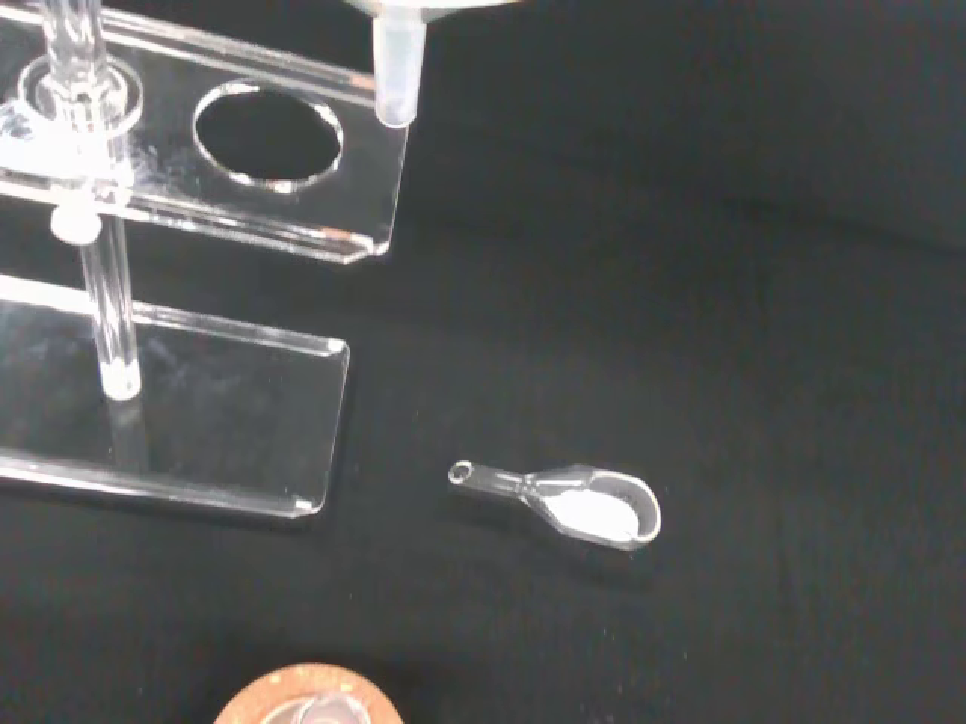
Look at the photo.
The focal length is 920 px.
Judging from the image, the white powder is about 5 centimetres long.
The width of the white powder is 2 centimetres.
